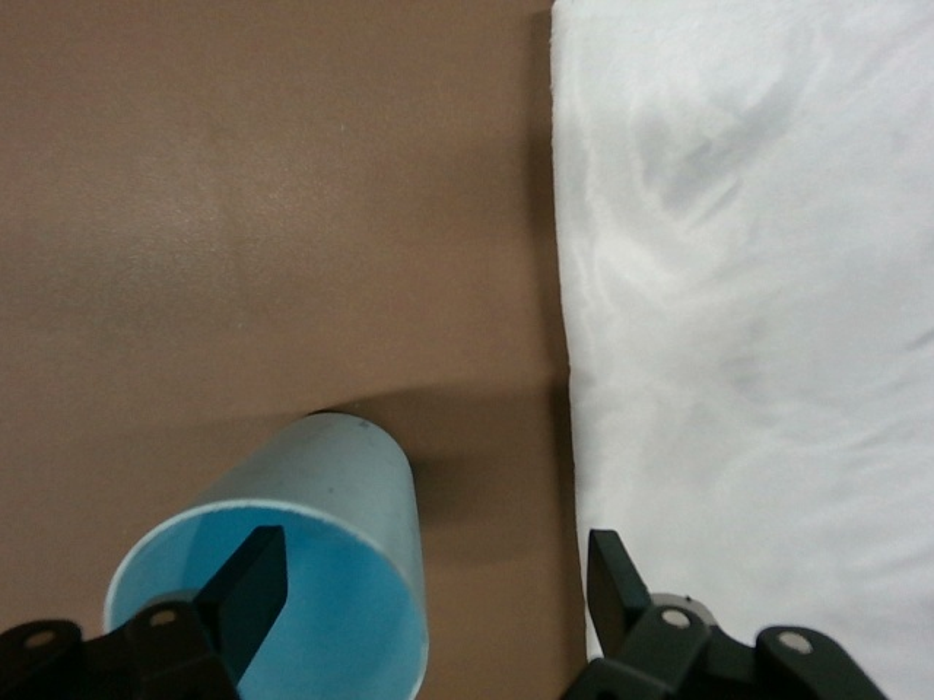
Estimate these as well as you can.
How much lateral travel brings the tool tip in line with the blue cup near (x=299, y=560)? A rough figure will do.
Best guess: 5 centimetres left.
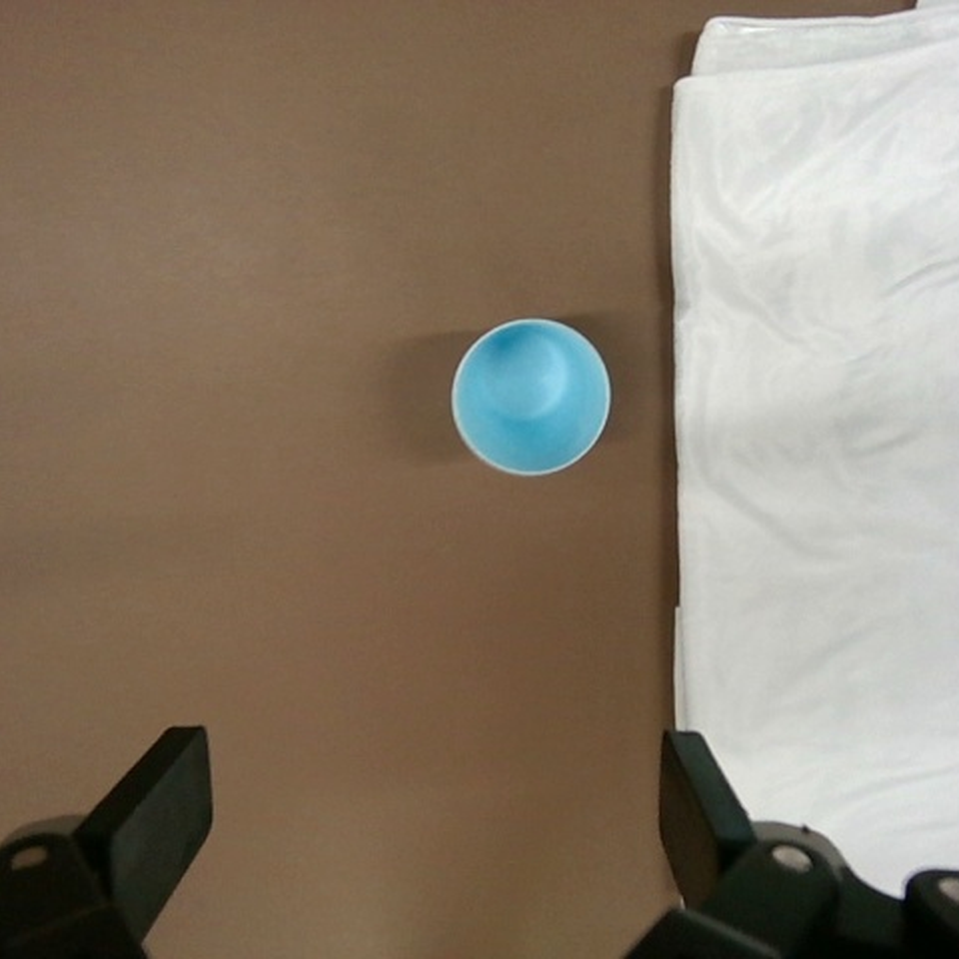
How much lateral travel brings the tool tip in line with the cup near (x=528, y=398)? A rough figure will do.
Best guess: 4 centimetres right.
